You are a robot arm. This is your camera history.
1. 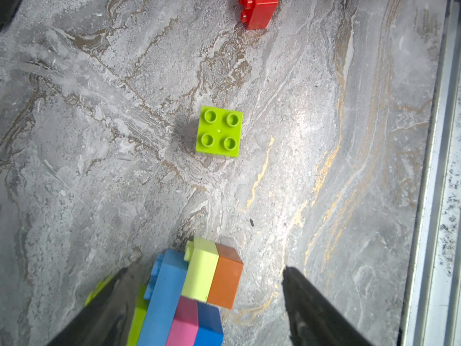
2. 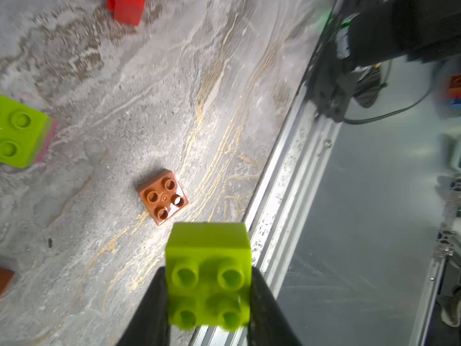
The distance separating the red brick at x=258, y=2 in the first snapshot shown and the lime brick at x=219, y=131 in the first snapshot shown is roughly 4.1 in.
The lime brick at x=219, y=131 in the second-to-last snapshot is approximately 1.2 in in width.
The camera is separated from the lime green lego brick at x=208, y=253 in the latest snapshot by 2.9 in.
